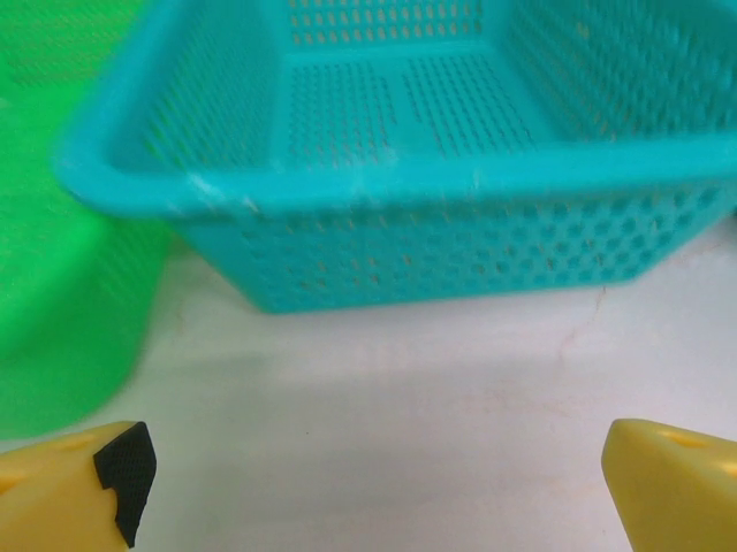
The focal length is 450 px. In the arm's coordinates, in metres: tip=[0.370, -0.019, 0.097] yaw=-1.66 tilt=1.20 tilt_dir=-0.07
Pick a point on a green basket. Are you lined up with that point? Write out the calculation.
Green basket: at (81, 270)
Going straight down, the gripper lands at: (386, 543)
Offset right in the picture ~ -0.082 m
Offset up in the picture ~ 0.047 m
Picture right, in the arm's axes = (cos(yaw), sin(yaw)) = (cos(-1.66), sin(-1.66)) = (-0.089, -0.996)
Picture up, in the arm's axes = (-sin(yaw), cos(yaw)) = (0.996, -0.089)
Move = offset right * picture right + offset up * picture up = -0.082 * (-0.089, -0.996) + 0.047 * (0.996, -0.089) = (0.054, 0.077) m
New position = tip + move = (0.370, -0.019) + (0.054, 0.077) = (0.424, 0.058) m
Length of the move = sqrt(0.054**2 + 0.077**2) = 0.094 m
Lined up (within 0.02 m)? 0.094 >= 0.02, so no
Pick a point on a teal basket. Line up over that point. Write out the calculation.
Teal basket: at (351, 152)
Going straight down, the gripper lands at: (386, 543)
Offset right in the picture ~ -0.018 m
Offset up in the picture ~ 0.226 m
Picture right, in the arm's axes = (cos(yaw), sin(yaw)) = (cos(-1.66), sin(-1.66)) = (-0.089, -0.996)
Picture up, in the arm's axes = (-sin(yaw), cos(yaw)) = (0.996, -0.089)
Move = offset right * picture right + offset up * picture up = -0.018 * (-0.089, -0.996) + 0.226 * (0.996, -0.089) = (0.227, -0.002) m
New position = tip + move = (0.370, -0.019) + (0.227, -0.002) = (0.597, -0.021) m
Length of the move = sqrt(0.227**2 + (-0.002)**2) = 0.227 m
Lined up already (within 0.02 m)? 0.227 >= 0.02, so no
